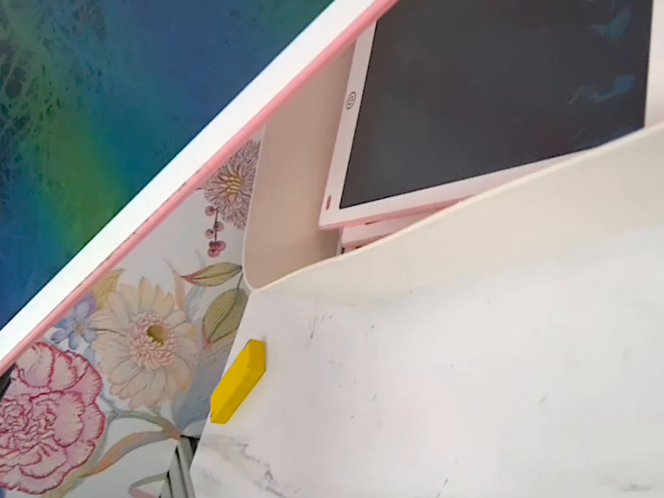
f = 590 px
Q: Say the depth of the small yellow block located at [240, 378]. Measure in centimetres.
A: 53.8cm
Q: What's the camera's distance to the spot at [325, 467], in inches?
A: 15.6in
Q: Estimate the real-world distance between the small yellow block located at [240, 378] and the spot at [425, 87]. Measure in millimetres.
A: 307mm
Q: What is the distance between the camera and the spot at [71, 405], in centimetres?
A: 64.8cm
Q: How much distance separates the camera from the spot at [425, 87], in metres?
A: 0.350m
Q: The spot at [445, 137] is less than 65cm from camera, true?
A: yes
